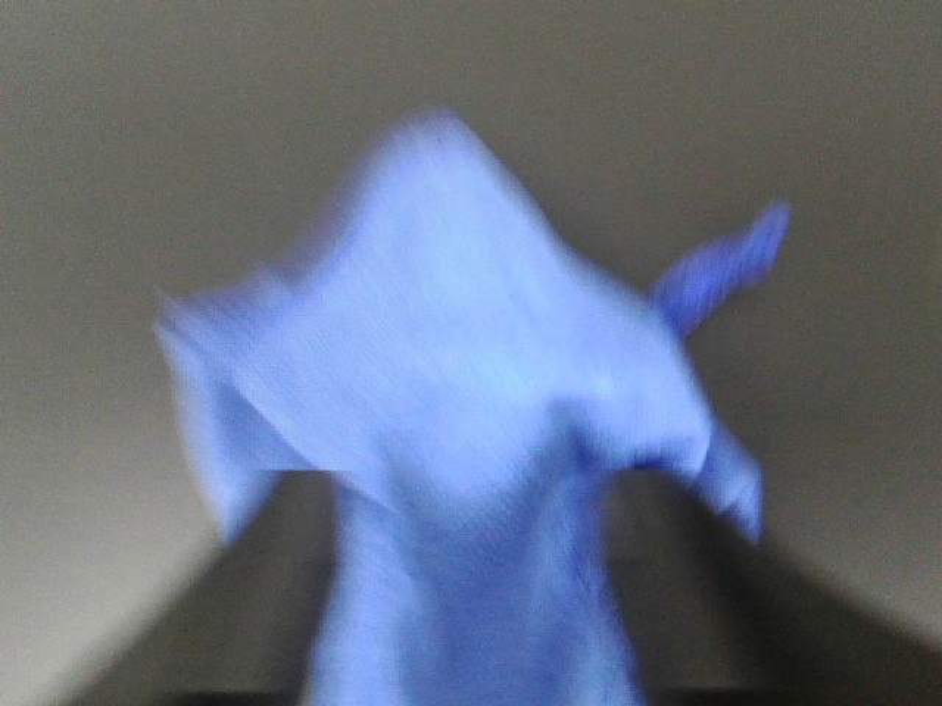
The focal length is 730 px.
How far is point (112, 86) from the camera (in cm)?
26.2
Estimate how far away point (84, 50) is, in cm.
26.9
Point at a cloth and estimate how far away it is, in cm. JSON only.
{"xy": [471, 443], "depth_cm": 18.8}
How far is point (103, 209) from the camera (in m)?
0.247
